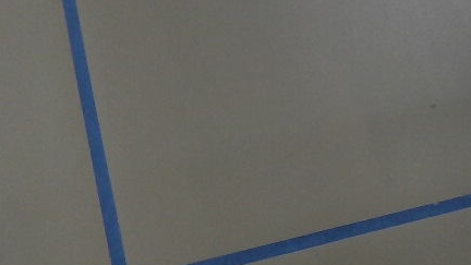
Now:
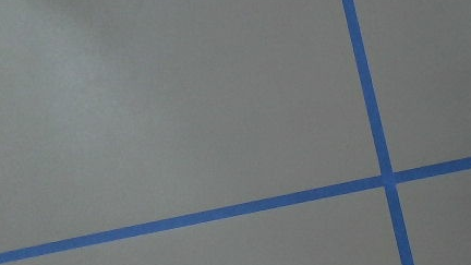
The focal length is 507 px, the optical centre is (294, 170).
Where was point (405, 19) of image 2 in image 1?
[151, 93]
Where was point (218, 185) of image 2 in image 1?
out of view
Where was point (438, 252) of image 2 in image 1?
out of view
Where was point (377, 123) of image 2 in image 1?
[114, 218]
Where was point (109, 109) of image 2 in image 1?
out of view
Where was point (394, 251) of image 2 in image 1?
out of view
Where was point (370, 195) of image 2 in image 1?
out of view
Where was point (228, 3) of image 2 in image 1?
out of view
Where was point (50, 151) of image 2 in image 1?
out of view
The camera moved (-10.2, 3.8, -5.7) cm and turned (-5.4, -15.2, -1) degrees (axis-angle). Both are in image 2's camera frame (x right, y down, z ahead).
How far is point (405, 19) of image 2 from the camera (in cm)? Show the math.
Match in image 1: (151, 93)
Lens distortion: small
With the camera's turn undone = (151, 93) rotated by (5.4, 15.2, 1) degrees = (290, 46)
Parallax in x = 290 - 405 = -115 px
Pixels from centre = 290 - 294 = -4 px
Depth = (focal length * move right - pixels from centre * move ahead) / parallax = (507 * (-10.2) - (-4) * (-5.7)) / (-115) = (-5171.4 - 22.8) / (-115) = -5194.2 / (-115) = 45.2 cm
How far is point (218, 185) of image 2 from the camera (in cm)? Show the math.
Match in image 1: out of view, so can't triangulate
Depth ~ 45.9 cm
